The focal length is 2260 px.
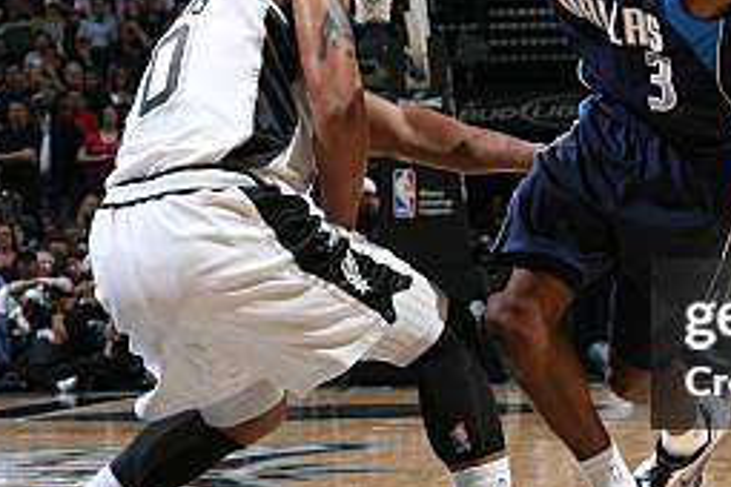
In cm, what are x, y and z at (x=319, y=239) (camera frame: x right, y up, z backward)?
(-9, 1, -462)

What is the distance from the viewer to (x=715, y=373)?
10825 millimetres

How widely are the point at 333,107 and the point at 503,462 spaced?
884mm

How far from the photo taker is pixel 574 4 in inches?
211

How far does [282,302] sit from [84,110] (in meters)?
12.7

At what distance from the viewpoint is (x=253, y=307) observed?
4.56 m

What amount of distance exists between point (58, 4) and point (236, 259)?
14496 millimetres

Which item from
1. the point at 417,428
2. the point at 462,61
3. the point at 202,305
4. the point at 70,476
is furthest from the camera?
the point at 462,61

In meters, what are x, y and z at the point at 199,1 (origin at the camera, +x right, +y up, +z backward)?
(-0.36, 0.52, -4.90)

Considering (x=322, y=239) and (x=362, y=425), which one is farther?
(x=362, y=425)

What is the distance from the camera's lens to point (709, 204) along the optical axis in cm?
543

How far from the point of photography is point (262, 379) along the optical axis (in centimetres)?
479

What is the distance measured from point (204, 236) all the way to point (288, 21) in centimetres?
52

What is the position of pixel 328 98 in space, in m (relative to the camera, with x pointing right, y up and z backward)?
(-0.08, 0.29, -4.59)

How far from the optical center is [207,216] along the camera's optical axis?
4.58 m

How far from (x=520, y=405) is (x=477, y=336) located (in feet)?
1.83

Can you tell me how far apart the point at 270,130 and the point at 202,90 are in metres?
0.17

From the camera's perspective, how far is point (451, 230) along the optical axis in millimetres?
13814

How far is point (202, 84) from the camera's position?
4736 millimetres

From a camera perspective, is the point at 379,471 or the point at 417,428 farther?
the point at 417,428

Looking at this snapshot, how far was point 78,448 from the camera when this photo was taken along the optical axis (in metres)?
10.3

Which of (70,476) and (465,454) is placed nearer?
(465,454)

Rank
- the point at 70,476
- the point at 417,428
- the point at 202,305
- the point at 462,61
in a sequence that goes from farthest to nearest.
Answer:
1. the point at 462,61
2. the point at 417,428
3. the point at 70,476
4. the point at 202,305
